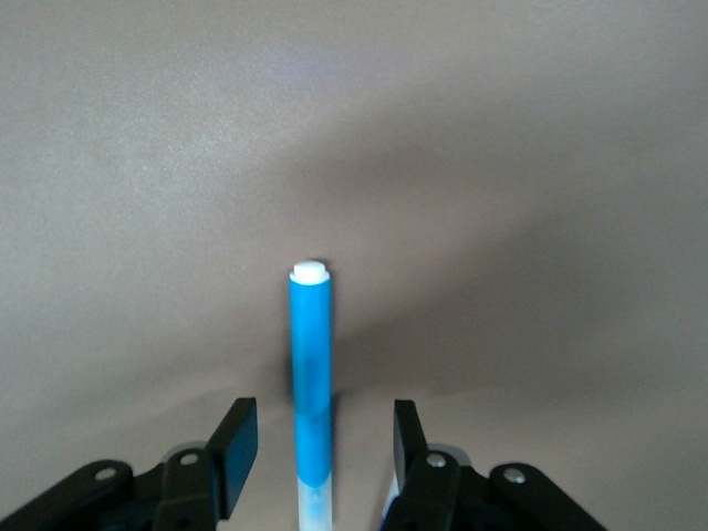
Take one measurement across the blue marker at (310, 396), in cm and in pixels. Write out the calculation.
True size: about 1.6 cm
Edge pixels: (293, 396), (331, 396)
Apparent size = 331 - 293 = 38 px
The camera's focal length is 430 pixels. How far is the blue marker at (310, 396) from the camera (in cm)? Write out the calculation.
Depth = focal length * true size / apparent size = 430 * 1.6 / 38 = 18.1 cm
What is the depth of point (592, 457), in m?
0.200
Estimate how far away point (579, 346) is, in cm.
18.5
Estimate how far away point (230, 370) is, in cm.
18.3
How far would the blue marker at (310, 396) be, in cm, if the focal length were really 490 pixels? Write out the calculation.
Depth = focal length * true size / apparent size = 490 * 1.6 / 38 = 20.6 cm
